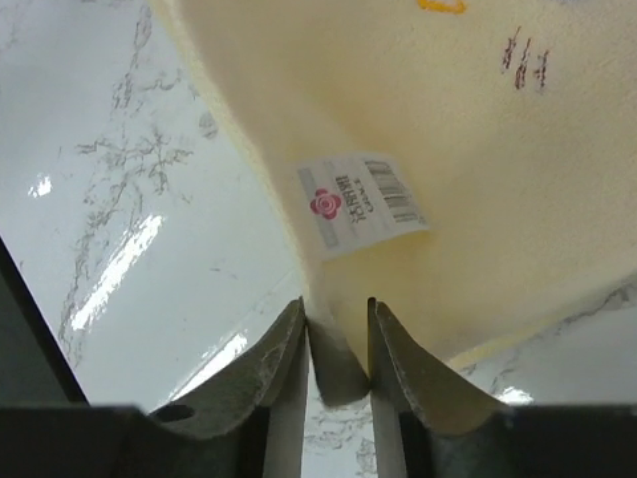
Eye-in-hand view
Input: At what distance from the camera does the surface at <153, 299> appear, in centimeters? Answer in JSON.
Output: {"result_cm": 26.8}
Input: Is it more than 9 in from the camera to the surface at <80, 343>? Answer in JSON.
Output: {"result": true}
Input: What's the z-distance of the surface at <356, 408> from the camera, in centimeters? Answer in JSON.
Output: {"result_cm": 21.1}
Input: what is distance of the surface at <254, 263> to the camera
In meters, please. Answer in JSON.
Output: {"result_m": 0.235}
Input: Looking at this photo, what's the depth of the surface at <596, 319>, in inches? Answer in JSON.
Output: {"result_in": 6.5}
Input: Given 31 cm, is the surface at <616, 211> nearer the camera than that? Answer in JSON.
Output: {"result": true}
